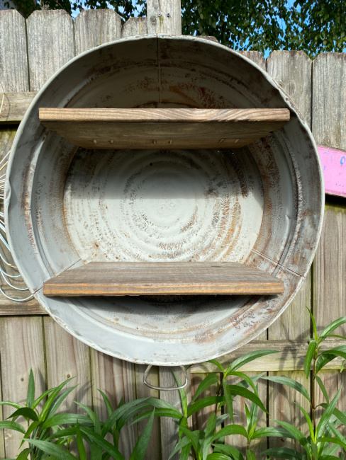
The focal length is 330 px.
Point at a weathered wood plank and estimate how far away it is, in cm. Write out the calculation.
Pixel: (162, 279)
Opposite edges: (43, 283), (281, 281)
Span in the image = sqrt((281 - 43)^2 + (283 - 281)^2) = 238 px
True span ≈ 43.4 cm
Depth = focal length * true span / span in the image = 330 * 43.4 / 238 = 60.2 cm
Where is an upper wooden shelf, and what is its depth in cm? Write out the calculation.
Pixel: (163, 127)
Opposite edges: (46, 127), (288, 118)
Span in the image = sqrt((288 - 46)^2 + (127 - 118)^2) = 242 px
True span ≈ 42.3 cm
Depth = focal length * true span / span in the image = 330 * 42.3 / 242 = 57.7 cm
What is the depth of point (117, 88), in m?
0.694
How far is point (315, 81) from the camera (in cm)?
80.7
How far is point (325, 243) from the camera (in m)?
0.842
